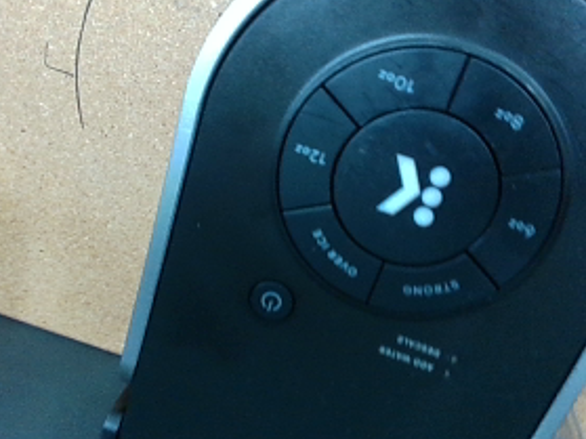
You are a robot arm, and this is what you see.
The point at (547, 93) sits 6 in from the camera.
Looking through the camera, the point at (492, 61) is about 6 in away.
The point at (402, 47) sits 6 in from the camera.
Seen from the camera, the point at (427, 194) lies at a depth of 6 in.
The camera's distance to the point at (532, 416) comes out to 7 in.
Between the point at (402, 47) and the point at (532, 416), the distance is 4 in.
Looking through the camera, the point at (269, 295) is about 7 in away.
